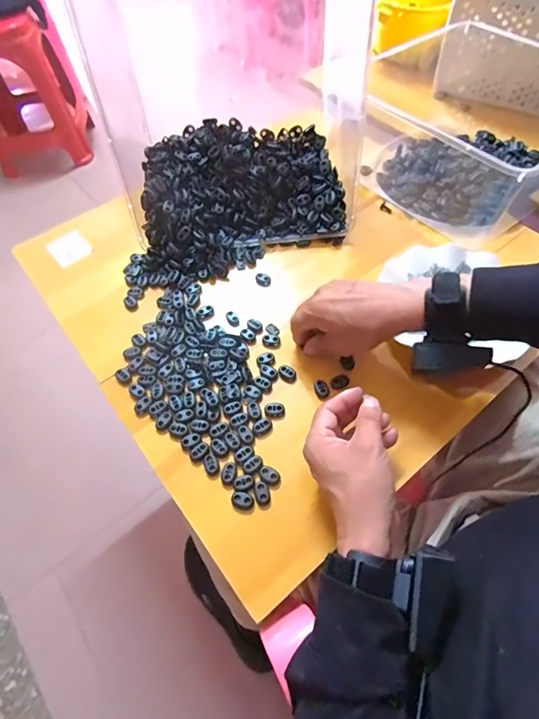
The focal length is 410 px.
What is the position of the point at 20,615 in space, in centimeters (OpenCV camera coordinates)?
(-46.9, 48.3, 77.0)

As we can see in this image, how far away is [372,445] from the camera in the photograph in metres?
0.332

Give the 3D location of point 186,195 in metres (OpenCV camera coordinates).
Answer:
(-0.115, -0.227, 0.564)

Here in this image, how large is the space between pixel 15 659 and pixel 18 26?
5.771 feet

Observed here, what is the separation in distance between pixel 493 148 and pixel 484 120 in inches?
6.88

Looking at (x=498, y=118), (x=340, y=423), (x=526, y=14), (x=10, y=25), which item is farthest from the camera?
(x=10, y=25)

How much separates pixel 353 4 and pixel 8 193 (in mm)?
1615

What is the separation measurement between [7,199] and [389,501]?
6.130ft

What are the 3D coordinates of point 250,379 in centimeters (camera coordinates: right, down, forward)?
(-2.1, 2.2, 46.1)

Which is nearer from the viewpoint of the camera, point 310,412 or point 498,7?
point 310,412

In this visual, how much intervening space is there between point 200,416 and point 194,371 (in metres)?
0.059

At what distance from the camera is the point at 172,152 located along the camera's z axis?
57.9 cm

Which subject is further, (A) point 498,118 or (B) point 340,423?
(A) point 498,118

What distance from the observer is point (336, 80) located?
56.4cm

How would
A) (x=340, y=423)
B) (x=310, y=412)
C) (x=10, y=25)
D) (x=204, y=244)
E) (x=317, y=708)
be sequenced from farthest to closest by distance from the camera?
(x=10, y=25) → (x=204, y=244) → (x=310, y=412) → (x=340, y=423) → (x=317, y=708)

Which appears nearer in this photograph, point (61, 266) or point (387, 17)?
point (61, 266)

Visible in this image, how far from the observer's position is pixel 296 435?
437 millimetres

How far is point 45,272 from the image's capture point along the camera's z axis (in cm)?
57.6

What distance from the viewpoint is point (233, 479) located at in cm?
40.3

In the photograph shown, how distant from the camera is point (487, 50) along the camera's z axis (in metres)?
0.703

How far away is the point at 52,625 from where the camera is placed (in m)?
0.753

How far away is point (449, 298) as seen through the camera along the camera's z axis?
36.1cm

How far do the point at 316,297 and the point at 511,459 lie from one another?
28.9 cm
